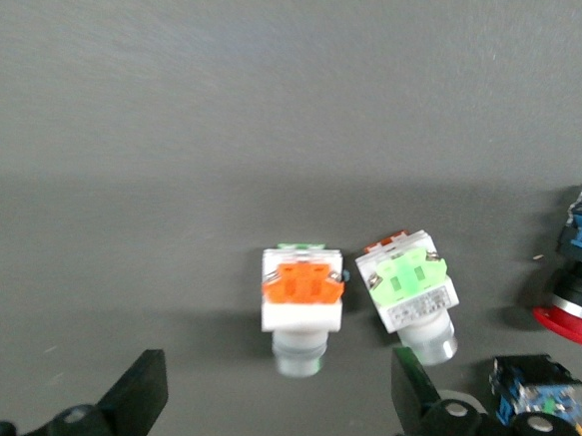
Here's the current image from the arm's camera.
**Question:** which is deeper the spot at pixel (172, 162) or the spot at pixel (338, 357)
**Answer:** The spot at pixel (338, 357)

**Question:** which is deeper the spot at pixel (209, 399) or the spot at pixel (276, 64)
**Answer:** The spot at pixel (209, 399)

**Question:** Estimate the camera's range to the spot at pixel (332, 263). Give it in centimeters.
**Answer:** 18.0 cm

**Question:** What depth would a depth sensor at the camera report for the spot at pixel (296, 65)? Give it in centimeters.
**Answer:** 17.7 cm

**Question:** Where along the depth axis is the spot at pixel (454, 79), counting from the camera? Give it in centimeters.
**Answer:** 17.8 cm

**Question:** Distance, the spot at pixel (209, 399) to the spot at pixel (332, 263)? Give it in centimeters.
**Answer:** 11.6 cm

